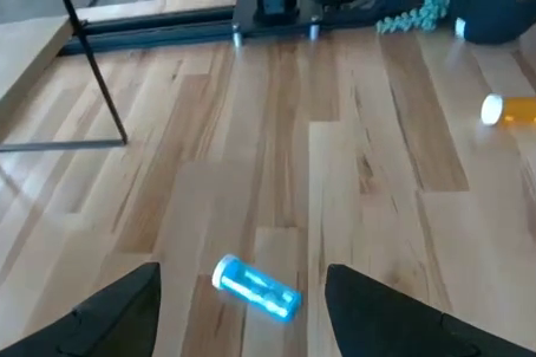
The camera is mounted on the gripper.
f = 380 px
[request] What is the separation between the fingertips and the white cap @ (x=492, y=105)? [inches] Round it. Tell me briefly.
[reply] Measured at the fingertips, my distance to the white cap @ (x=492, y=105) is 15 inches.
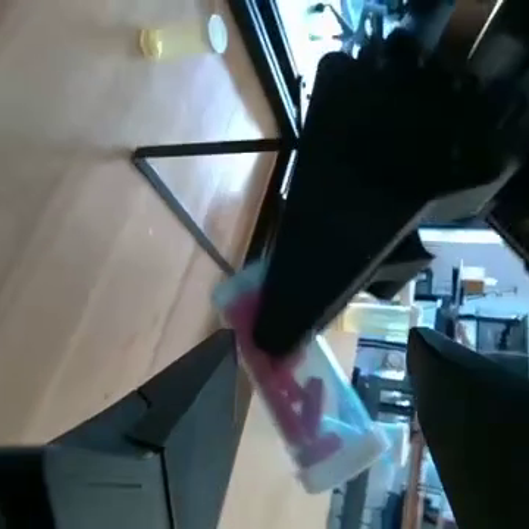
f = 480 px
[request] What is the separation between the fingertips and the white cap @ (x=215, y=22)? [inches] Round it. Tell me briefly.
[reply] Measured at the fingertips, my distance to the white cap @ (x=215, y=22) is 12 inches.
